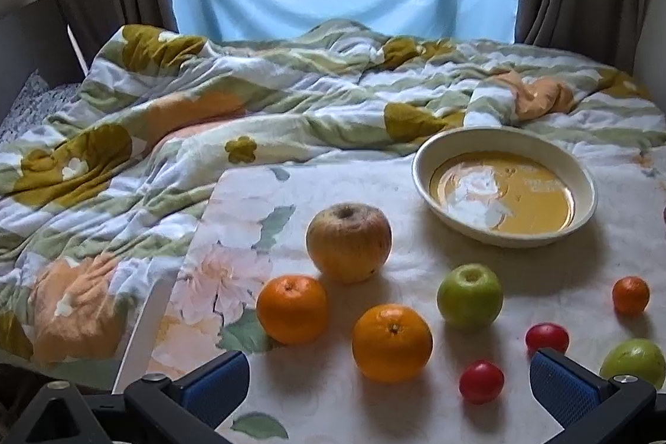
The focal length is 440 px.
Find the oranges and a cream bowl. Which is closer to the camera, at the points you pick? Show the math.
Oranges: at (391, 343), depth ≈ 29.4 cm
Cream bowl: at (504, 187), depth ≈ 47.5 cm
Comparison: 29.4 < 47.5
Closer: oranges
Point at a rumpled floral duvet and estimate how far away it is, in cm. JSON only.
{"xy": [165, 136], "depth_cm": 89.1}
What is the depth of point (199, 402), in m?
0.108
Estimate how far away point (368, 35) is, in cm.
125.9
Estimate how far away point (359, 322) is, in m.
0.311
